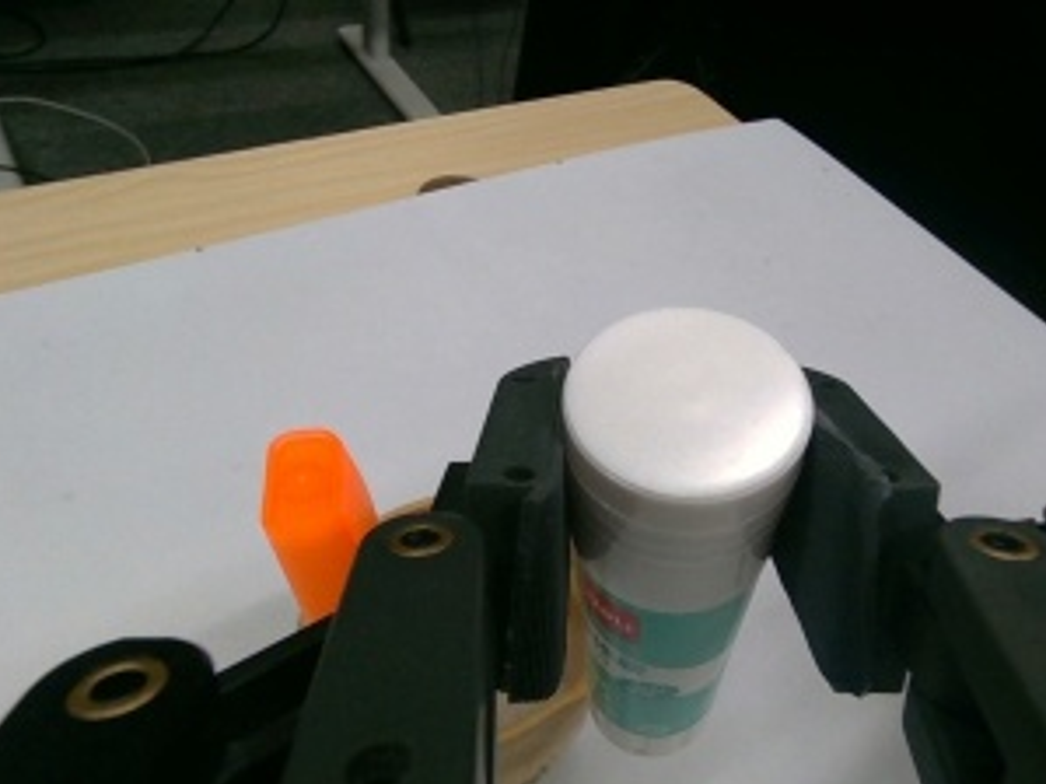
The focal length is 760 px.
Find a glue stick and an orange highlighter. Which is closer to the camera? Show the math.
Glue stick: pixel (683, 386), depth ≈ 9.6 cm
Orange highlighter: pixel (320, 516), depth ≈ 13.3 cm
Compare the depths: 9.6 < 13.3
Closer: glue stick
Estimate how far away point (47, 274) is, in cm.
34.2
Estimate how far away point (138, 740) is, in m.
0.054
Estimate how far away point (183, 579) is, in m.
0.249
